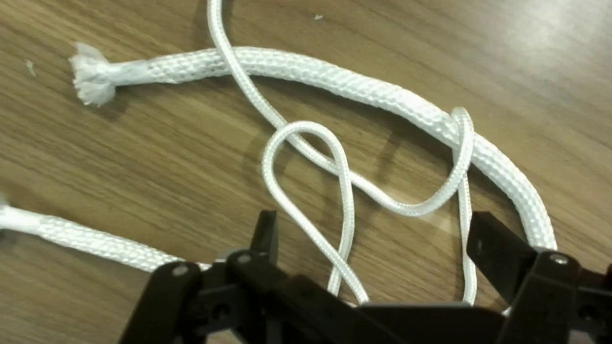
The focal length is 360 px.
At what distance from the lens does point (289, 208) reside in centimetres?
20.6

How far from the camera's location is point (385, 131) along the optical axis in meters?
0.201

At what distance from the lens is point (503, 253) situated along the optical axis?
13.3 centimetres

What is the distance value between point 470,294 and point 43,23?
11.13 inches

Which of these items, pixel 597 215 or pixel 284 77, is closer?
pixel 284 77

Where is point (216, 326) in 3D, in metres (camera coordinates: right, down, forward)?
(-0.028, 0.049, 0.113)

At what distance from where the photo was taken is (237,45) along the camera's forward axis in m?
0.189

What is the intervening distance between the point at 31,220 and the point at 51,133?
5.0cm

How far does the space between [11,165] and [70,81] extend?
60mm

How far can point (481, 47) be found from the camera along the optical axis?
192 mm

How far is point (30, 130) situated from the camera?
7.72 inches

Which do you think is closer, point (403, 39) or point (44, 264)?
point (403, 39)

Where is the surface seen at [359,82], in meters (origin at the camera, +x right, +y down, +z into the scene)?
(0.027, -0.045, 0.180)

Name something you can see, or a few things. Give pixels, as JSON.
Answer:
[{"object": "thick rope", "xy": [334, 77]}, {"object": "thin rope", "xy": [407, 209]}]

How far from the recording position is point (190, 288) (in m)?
0.100

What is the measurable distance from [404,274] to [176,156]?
0.506 ft

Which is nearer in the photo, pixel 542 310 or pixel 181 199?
pixel 542 310

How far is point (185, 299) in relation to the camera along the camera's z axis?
95mm
